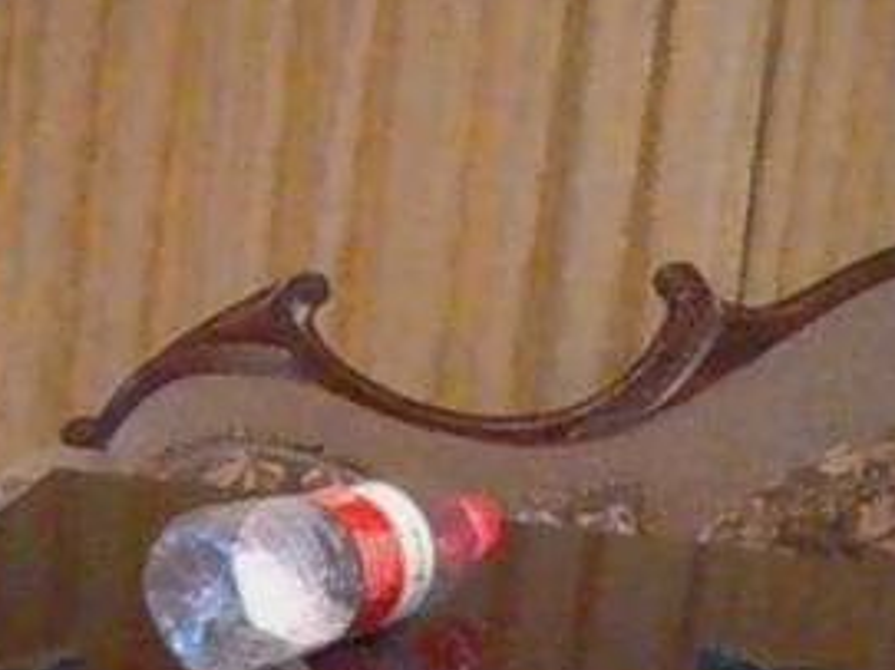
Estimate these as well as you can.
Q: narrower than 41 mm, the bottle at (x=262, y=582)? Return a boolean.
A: False
